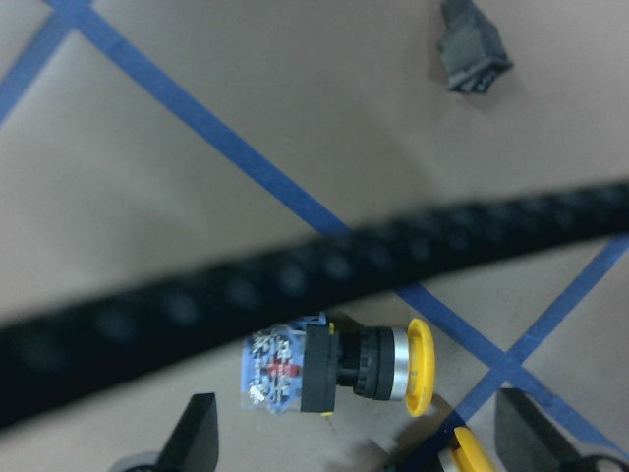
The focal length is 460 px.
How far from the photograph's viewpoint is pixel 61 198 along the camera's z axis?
0.183 m

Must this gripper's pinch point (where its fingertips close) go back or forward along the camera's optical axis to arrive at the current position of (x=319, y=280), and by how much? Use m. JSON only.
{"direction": "forward", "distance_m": 0.038}

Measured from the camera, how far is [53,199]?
18.3 centimetres

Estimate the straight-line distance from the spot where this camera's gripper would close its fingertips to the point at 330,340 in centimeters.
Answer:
2.5

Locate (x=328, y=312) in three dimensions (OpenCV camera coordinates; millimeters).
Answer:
(5, 33, 202)

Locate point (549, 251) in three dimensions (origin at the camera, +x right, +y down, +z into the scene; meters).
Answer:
(0.104, 0.006, 0.204)

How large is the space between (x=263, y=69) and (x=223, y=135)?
0.100 ft

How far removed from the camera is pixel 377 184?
192 mm

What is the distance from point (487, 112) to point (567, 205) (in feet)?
0.182

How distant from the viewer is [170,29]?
0.174 m

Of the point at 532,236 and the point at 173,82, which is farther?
the point at 532,236

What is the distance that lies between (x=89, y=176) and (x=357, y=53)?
11.8 centimetres

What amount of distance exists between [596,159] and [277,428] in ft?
0.608

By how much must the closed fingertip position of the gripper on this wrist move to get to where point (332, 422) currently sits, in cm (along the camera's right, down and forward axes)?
(-0.5, 2.8, 5.1)

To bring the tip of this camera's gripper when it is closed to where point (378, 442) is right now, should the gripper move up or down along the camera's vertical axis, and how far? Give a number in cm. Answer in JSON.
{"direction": "down", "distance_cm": 3.9}

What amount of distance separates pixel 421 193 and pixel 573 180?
0.068 m

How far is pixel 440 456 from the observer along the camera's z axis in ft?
0.648

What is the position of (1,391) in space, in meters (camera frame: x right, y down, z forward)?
(-0.119, 0.058, 0.171)

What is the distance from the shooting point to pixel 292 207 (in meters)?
0.191

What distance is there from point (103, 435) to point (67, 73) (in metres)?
0.154

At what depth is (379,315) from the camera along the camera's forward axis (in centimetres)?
20.4

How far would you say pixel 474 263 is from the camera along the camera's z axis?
202 mm

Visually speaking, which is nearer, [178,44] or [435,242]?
[178,44]

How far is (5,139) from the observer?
17.7 cm

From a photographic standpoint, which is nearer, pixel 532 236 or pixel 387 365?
pixel 387 365
